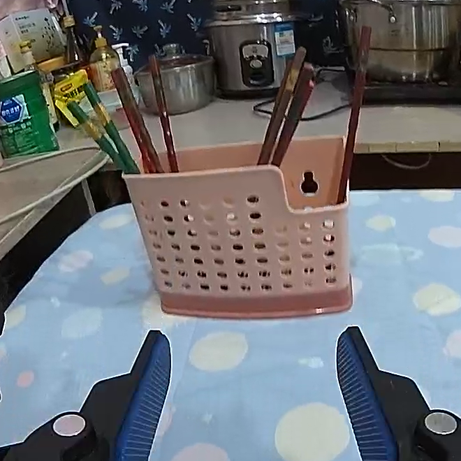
Is it false that the green canister sits left of the photo's centre? Format: JSON
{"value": "no"}
Drag the green canister horizontally toward the nearest side edge of the frame. Which of its sides is at the back, right or left? Format: JSON
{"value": "right"}
